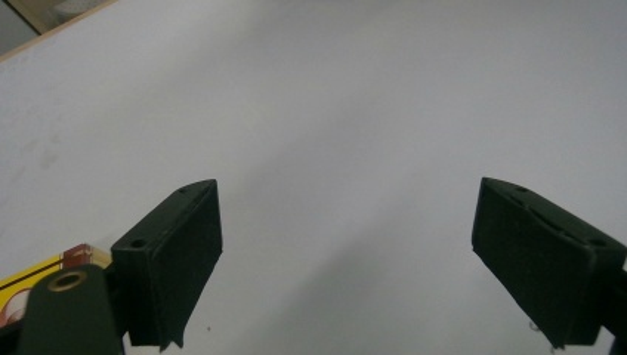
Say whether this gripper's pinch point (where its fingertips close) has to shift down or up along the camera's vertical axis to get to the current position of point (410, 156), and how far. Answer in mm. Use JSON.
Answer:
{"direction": "up", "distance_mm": 19}

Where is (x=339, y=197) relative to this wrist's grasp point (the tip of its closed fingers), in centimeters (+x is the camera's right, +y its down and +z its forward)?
(0.4, 0.3, 5.3)

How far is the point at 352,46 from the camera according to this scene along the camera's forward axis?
8.93 inches

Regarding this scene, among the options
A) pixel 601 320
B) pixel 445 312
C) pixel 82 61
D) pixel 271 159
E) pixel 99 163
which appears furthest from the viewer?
pixel 82 61

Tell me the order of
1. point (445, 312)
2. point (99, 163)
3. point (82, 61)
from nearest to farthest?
point (445, 312)
point (99, 163)
point (82, 61)

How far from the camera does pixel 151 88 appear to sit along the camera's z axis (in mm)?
245

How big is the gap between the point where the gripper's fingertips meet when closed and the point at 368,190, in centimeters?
5.6

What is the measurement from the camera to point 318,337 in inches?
5.30

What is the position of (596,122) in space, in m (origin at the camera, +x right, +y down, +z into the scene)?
(0.144, -0.028, 0.162)

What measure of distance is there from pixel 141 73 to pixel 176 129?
82 millimetres

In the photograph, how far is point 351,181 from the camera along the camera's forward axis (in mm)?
170

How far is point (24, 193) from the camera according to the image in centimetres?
21.0

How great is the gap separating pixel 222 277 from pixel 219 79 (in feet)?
0.48

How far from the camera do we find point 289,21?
25.7 cm

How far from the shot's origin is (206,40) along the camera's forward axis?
0.27 meters

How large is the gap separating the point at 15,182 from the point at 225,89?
6.12 inches

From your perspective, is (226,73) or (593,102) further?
(226,73)

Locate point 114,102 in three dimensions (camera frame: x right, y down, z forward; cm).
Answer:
(-15.3, -5.7, 24.4)

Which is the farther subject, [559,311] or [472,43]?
[472,43]

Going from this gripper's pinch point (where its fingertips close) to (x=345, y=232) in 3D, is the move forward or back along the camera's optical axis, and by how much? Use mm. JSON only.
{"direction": "forward", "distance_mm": 43}

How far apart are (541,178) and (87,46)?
1.217 feet

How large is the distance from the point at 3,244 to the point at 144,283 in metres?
0.20

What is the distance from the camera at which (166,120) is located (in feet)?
0.73

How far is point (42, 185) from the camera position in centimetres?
21.1

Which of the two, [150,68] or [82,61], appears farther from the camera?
[82,61]

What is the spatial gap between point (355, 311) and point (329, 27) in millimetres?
202

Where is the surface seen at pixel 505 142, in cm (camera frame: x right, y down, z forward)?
(9.9, -1.8, 16.6)
